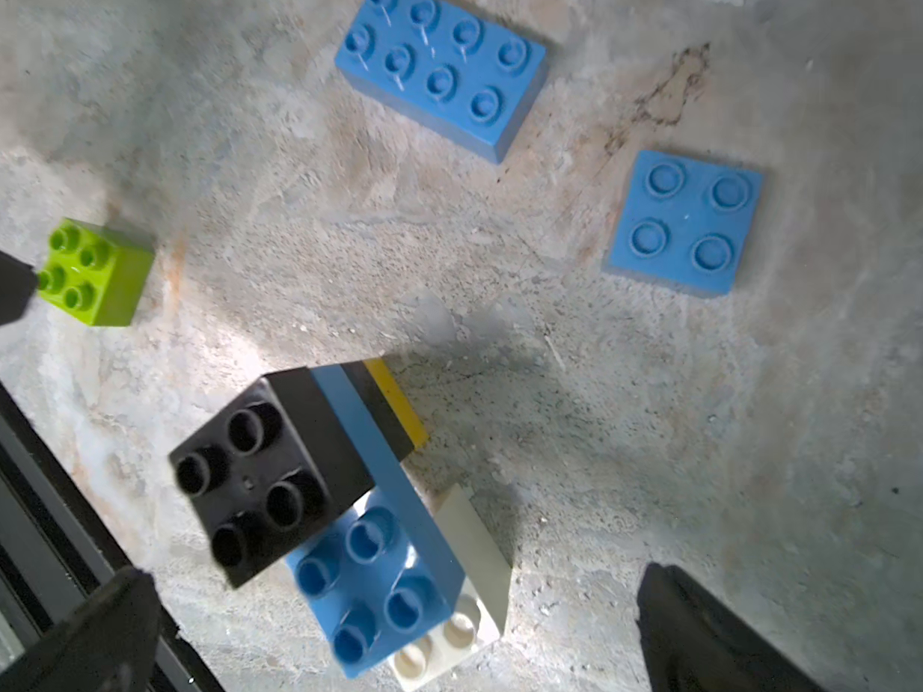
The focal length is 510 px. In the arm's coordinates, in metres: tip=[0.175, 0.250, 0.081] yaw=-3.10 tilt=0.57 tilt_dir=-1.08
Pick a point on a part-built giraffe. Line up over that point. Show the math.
Part-built giraffe: at (357, 530)
Where the gripper would land: (414, 552)
Gap right in the picture ≈ -0.013 m
Gap up in the picture ≈ 0.004 m
Picture right, in the arm's axes = (cos(yaw), sin(yaw)) = (cos(-3.10), sin(-3.10)) = (-0.999, -0.042)
Picture up, in the arm's axes = (-sin(yaw), cos(yaw)) = (0.042, -0.999)
Move = gap right · picture right + gap up · picture up = -0.013 · (-0.999, -0.042) + 0.004 · (0.042, -0.999) = (0.013, -0.003) m
New position = tip + move = (0.175, 0.250) + (0.013, -0.003) = (0.188, 0.247) m
Distance to move = √(0.013² + (-0.003)²) = 0.013 m
Lined up before the move (within 0.02 m)? 0.013 < 0.02, so yes
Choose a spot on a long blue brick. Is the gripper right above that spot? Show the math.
Long blue brick: at (443, 64)
Where the gripper would land: (414, 552)
Gap right in the picture ≈ 0.000 m
Gap up in the picture ≈ 0.122 m
Picture right, in the arm's axes = (cos(yaw), sin(yaw)) = (cos(-3.10), sin(-3.10)) = (-0.999, -0.042)
Picture up, in the arm's axes = (-sin(yaw), cos(yaw)) = (0.042, -0.999)
Move = gap right · picture right + gap up · picture up = 0.000 · (-0.999, -0.042) + 0.122 · (0.042, -0.999) = (0.005, -0.122) m
New position = tip + move = (0.175, 0.250) + (0.005, -0.122) = (0.180, 0.128) m
Distance to move = √(0.005² + (-0.122)²) = 0.122 m
Lined up (within 0.02 m)? 0.122 ≥ 0.02, so no
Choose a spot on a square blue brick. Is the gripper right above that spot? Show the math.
Square blue brick: at (684, 221)
Where the gripper would land: (414, 552)
Gap right in the picture ≈ 0.066 m
Gap up in the picture ≈ 0.075 m
Picture right, in the arm's axes = (cos(yaw), sin(yaw)) = (cos(-3.10), sin(-3.10)) = (-0.999, -0.042)
Picture up, in the arm's axes = (-sin(yaw), cos(yaw)) = (0.042, -0.999)
Move = gap right · picture right + gap up · picture up = 0.066 · (-0.999, -0.042) + 0.075 · (0.042, -0.999) = (-0.063, -0.078) m
New position = tip + move = (0.175, 0.250) + (-0.063, -0.078) = (0.112, 0.172) m
Distance to move = √((-0.063)² + (-0.078)²) = 0.100 m
Lined up (within 0.02 m)? 0.100 ≥ 0.02, so no
